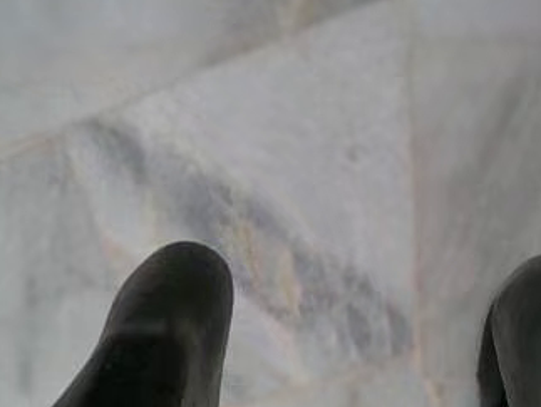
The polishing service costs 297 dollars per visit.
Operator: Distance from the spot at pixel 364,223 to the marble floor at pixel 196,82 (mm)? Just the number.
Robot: 216
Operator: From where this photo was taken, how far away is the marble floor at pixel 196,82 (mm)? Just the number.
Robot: 687
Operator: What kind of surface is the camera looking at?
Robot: It is looking at a pale marble-like surface with grey and yellowish veins.
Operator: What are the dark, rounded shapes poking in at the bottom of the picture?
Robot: They look like the fingers of the gripper.
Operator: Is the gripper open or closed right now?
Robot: Open
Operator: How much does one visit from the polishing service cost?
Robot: One visit costs 297 dollars.
